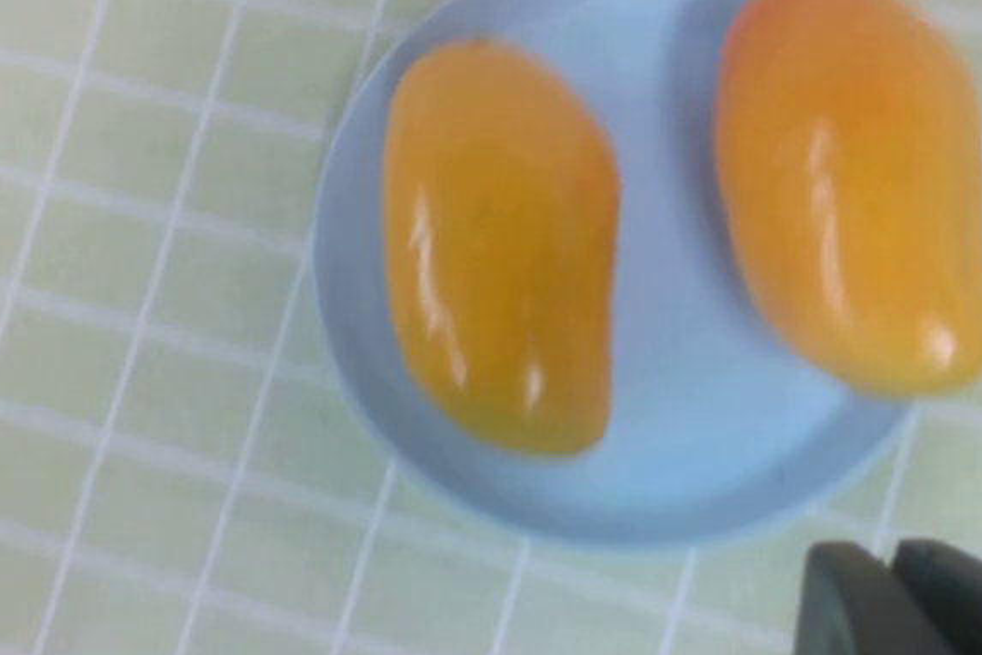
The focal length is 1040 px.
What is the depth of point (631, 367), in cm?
32.2
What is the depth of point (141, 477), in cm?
34.5
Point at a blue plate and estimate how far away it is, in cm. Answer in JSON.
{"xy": [684, 427], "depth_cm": 31.7}
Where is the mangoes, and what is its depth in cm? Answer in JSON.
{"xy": [499, 239], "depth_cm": 26.6}
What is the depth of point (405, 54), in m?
0.322
